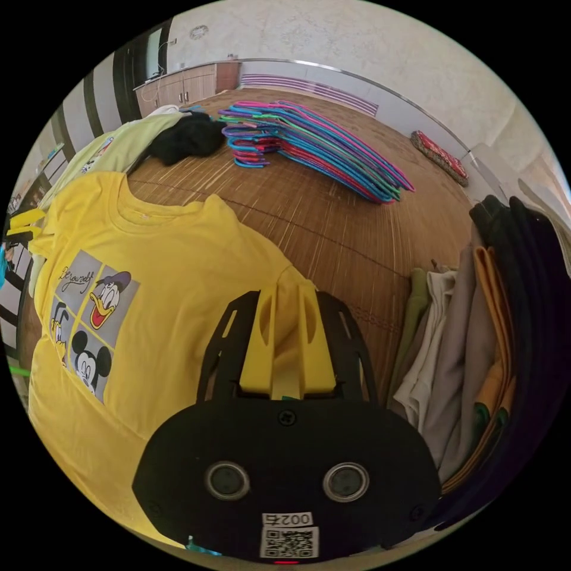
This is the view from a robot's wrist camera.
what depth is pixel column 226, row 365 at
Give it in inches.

2.6

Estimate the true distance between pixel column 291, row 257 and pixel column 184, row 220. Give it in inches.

6.3

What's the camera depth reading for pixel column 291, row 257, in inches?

8.8

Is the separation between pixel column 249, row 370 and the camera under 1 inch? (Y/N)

N

